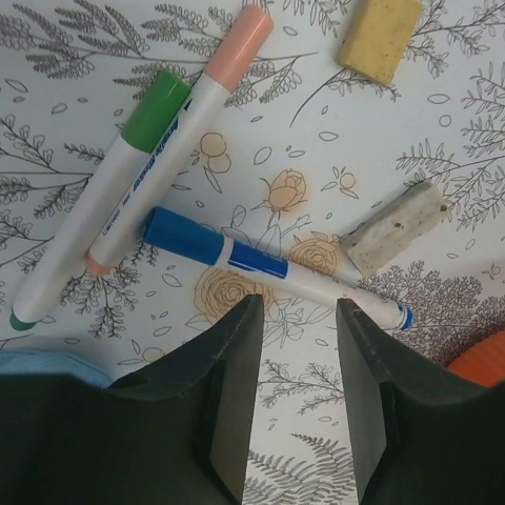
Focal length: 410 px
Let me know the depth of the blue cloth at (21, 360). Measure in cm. 17.5
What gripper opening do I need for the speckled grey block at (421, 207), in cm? 2.2
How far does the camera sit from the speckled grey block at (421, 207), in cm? 19.8
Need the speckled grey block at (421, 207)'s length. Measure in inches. 2.1
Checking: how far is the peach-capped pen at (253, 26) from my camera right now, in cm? 14.7
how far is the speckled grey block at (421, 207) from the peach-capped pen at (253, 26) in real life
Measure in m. 0.108
